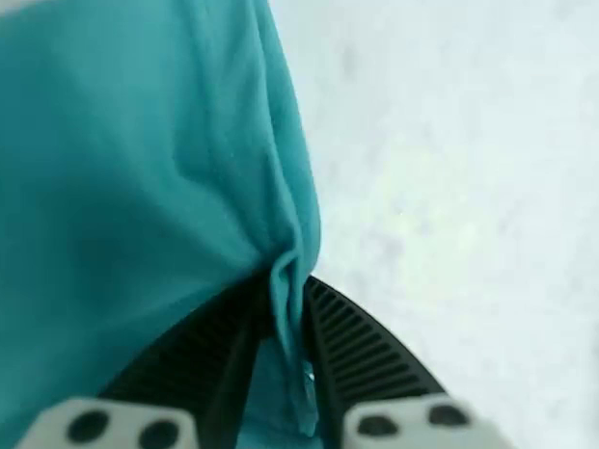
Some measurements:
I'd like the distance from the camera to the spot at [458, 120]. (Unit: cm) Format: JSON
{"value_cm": 13}
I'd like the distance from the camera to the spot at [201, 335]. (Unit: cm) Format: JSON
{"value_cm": 10}
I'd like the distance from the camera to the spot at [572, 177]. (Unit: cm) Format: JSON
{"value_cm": 14}
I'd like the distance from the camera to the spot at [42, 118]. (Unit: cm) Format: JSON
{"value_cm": 12}
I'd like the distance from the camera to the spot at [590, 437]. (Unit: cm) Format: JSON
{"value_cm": 18}
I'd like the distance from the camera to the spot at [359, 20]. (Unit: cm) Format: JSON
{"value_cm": 13}
